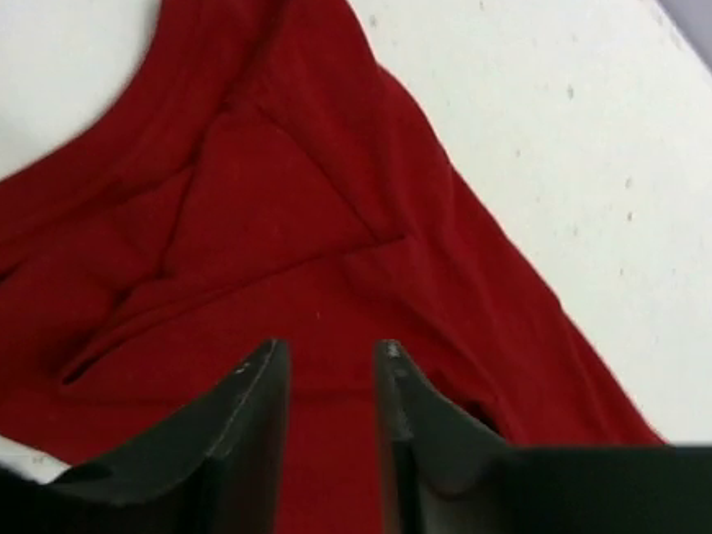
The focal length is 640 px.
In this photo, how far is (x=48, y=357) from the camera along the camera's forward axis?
0.809 ft

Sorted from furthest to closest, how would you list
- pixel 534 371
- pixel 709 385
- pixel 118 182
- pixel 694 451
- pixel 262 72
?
1. pixel 709 385
2. pixel 534 371
3. pixel 262 72
4. pixel 118 182
5. pixel 694 451

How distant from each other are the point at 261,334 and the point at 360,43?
0.170 meters

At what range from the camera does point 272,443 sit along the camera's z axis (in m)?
0.125

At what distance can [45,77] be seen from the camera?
266 mm

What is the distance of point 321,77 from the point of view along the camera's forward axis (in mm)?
336

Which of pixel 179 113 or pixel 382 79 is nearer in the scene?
pixel 179 113

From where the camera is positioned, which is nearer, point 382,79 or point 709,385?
point 382,79

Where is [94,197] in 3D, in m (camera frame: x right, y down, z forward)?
(-0.110, -0.029, 0.267)

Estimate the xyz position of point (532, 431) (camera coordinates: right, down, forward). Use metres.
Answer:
(0.111, 0.103, 0.397)

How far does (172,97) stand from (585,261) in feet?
1.010

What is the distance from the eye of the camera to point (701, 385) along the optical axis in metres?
0.533

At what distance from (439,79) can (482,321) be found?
152 mm

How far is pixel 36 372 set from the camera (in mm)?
244

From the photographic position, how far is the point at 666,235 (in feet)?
1.739

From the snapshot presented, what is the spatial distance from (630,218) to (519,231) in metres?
0.135

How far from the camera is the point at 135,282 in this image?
27.0cm

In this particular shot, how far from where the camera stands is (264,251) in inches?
12.08

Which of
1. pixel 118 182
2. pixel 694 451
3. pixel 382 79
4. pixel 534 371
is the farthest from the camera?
pixel 534 371

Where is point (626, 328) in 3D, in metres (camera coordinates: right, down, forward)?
(0.203, 0.046, 0.479)

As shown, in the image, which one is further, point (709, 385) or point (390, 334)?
point (709, 385)

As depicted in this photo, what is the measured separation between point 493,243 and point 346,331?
0.403 ft

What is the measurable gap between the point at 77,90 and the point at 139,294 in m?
0.091
